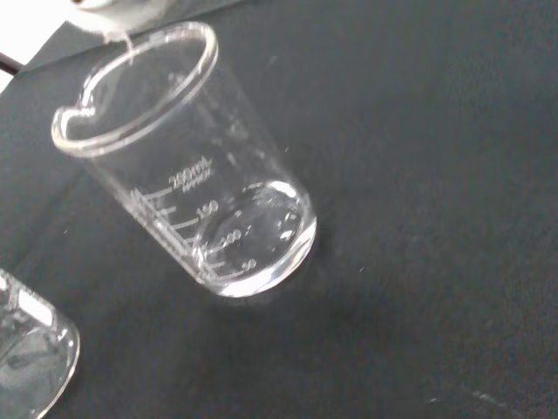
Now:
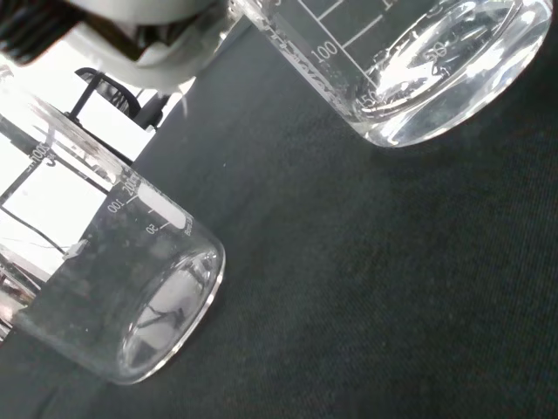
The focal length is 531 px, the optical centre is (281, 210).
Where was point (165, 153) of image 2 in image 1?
out of view
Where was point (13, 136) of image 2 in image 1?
out of view
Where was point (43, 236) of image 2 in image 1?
out of view
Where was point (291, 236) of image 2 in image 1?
[139, 338]
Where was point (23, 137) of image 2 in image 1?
out of view
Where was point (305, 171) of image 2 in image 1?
[150, 278]
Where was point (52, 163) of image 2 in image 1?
out of view
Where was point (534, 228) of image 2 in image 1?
[287, 387]
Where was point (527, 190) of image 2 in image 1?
[287, 360]
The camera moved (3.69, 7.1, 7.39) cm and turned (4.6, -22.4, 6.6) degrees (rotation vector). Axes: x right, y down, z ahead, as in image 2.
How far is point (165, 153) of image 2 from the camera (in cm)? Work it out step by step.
Match in image 1: out of view, so can't triangulate
Depth ~ 43.4 cm
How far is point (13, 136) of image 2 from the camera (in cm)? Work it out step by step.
Match in image 1: out of view, so can't triangulate
Depth ~ 15.7 cm
